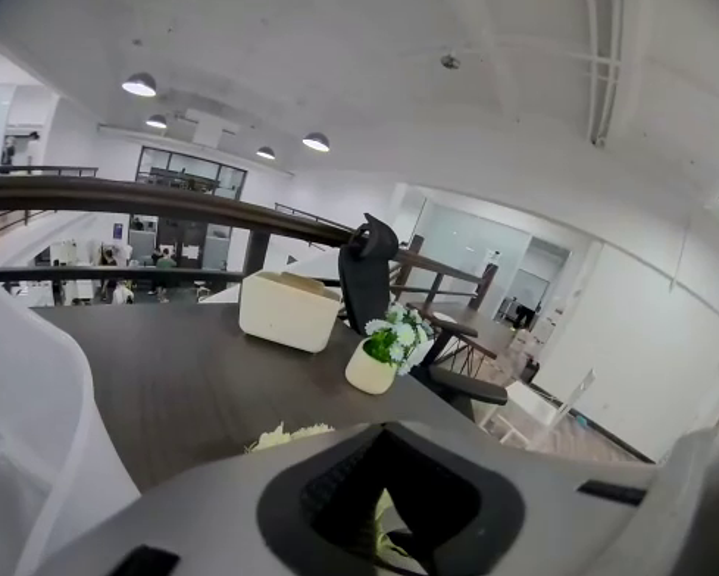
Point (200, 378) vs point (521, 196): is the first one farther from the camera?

no

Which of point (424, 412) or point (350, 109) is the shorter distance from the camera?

point (424, 412)

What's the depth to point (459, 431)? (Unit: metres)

approx. 0.38 meters

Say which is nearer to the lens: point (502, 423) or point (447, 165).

point (502, 423)

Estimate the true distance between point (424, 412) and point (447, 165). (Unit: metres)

approx. 3.66 meters

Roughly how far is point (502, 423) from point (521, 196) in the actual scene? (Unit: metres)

approx. 2.82 meters

